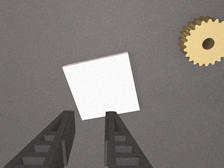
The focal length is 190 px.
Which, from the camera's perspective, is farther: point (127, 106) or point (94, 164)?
point (94, 164)

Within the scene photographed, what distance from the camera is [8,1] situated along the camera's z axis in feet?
0.451

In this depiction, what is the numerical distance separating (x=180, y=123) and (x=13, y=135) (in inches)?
6.52

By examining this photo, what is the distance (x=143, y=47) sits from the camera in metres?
0.149

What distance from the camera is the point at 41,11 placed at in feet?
0.459

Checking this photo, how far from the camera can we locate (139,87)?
0.541ft

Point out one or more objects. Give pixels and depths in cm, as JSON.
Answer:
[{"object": "gear", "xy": [196, 38], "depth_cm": 13.0}, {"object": "tile", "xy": [102, 85], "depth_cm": 16.1}]

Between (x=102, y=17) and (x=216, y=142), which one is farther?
(x=216, y=142)

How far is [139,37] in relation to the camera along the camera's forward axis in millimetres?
146

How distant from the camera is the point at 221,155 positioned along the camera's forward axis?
7.76 inches

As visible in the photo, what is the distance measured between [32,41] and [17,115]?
0.248 ft

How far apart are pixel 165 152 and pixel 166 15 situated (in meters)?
0.135

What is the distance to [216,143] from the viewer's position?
0.190m

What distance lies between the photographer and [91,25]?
0.143 meters

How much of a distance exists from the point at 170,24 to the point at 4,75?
14.2 centimetres

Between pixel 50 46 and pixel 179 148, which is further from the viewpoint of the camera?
pixel 179 148

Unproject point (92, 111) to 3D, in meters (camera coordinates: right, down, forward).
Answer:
(-0.017, 0.025, 0.173)

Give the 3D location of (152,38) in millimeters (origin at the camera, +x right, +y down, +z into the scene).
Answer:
(31, -34, 146)
